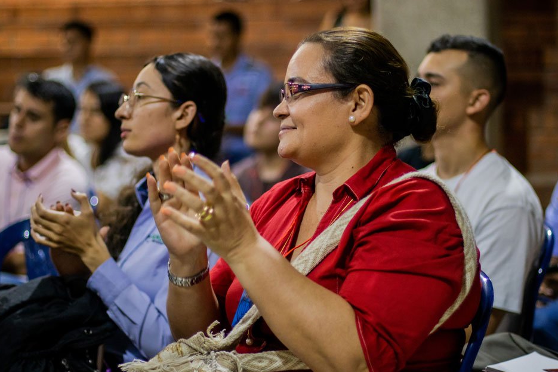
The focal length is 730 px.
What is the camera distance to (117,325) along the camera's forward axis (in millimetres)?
2207

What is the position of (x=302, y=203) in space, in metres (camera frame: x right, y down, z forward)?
(0.06, 0.05, 1.90)

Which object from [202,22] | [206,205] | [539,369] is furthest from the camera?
[202,22]

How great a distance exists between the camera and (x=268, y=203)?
2.04 m

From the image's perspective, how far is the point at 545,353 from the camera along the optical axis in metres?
2.13

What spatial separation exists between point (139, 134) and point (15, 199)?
1.64m

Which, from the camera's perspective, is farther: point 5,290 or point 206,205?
point 5,290

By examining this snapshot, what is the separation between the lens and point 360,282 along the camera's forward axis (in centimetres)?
150

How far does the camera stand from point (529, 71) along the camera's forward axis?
5914mm

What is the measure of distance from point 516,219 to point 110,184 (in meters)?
2.64

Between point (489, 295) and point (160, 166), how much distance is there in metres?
0.83

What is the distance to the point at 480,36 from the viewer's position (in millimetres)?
4132

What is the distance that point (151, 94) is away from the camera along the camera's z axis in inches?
101

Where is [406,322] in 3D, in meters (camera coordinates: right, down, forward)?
(0.26, 0.27, 1.47)

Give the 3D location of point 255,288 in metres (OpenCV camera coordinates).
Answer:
(-0.05, 0.20, 1.44)

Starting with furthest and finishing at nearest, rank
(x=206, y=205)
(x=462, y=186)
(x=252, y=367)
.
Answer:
(x=462, y=186)
(x=252, y=367)
(x=206, y=205)

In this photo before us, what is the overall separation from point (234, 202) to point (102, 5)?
6521 mm

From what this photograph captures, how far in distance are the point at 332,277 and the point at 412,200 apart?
0.25 m

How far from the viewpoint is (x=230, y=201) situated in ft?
4.60

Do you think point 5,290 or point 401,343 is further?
point 5,290

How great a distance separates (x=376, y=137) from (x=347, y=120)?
0.10 meters

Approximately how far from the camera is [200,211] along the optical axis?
55.0 inches

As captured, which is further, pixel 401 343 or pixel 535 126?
pixel 535 126
